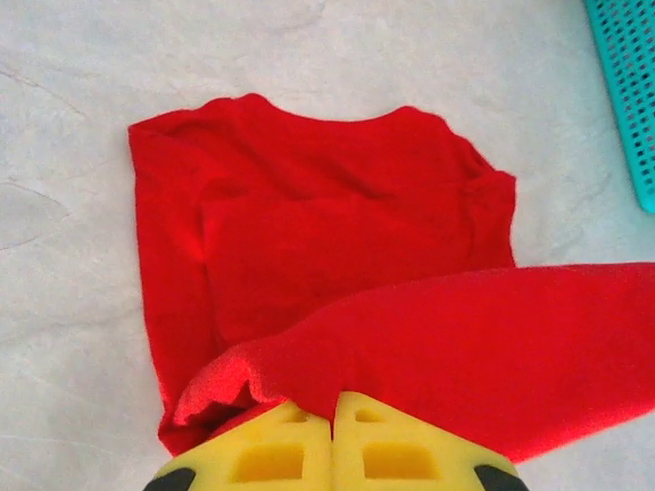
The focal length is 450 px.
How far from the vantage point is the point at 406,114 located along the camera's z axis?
35.1 cm

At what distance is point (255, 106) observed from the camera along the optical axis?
11.74 inches

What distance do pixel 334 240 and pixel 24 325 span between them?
179mm

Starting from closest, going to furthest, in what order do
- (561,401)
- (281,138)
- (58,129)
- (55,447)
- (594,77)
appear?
(561,401) < (55,447) < (58,129) < (281,138) < (594,77)

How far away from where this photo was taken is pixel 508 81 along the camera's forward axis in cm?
43.3

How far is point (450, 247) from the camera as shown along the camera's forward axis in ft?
1.117

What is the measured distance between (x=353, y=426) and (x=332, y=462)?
10 millimetres

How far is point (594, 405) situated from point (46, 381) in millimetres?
236

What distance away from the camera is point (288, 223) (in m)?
0.286

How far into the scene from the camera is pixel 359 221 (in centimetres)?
31.1

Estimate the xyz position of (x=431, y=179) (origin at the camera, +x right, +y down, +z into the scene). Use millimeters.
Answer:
(81, -52, 349)

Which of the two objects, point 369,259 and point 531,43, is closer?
point 369,259

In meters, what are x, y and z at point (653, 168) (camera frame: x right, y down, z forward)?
(0.339, -0.080, 0.459)

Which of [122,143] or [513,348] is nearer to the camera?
[513,348]

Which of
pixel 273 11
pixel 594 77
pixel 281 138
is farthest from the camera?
pixel 594 77

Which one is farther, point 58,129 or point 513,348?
point 58,129

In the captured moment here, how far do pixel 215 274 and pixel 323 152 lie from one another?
0.115 m

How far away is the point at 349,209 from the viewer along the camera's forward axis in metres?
0.309

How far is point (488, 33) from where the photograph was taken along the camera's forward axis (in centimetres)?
43.7

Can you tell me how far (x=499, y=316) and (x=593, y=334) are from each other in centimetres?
3.3

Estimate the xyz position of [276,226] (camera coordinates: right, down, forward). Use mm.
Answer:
(-32, -12, 282)

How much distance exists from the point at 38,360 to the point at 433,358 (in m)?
0.200

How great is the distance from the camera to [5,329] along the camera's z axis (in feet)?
0.706
